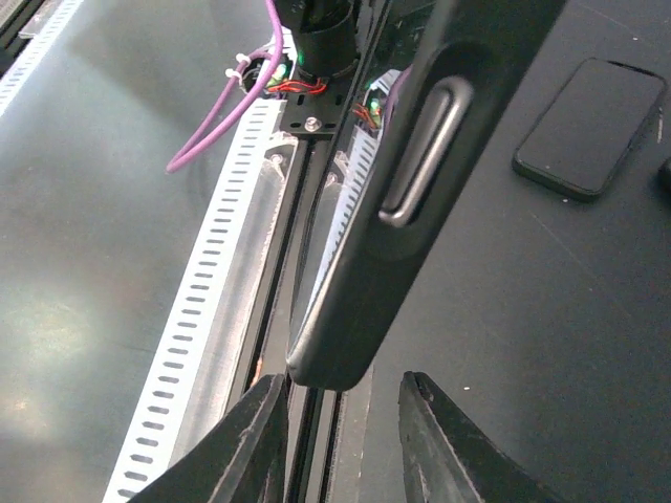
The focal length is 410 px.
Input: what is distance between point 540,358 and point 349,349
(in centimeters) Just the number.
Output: 25.5
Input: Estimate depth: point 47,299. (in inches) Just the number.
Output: 14.5
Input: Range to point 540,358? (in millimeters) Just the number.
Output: 276
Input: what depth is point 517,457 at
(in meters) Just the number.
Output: 0.252
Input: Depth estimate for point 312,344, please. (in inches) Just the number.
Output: 2.7
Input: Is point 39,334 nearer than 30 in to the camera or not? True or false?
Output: true
